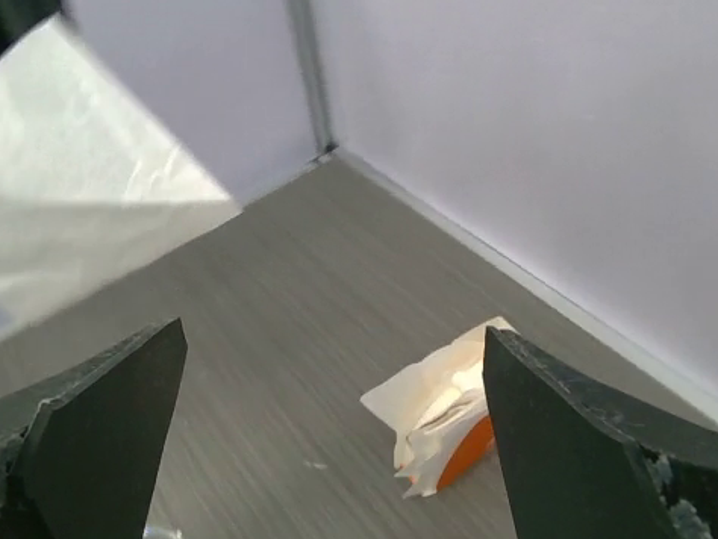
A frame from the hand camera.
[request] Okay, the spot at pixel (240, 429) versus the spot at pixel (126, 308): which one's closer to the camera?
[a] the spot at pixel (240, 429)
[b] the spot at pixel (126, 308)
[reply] [a] the spot at pixel (240, 429)
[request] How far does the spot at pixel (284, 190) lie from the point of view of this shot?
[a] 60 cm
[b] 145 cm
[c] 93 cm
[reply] [c] 93 cm
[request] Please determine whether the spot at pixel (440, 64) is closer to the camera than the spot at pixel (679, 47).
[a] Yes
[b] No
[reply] [b] No
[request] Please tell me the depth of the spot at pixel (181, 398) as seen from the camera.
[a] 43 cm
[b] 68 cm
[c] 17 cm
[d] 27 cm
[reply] [b] 68 cm
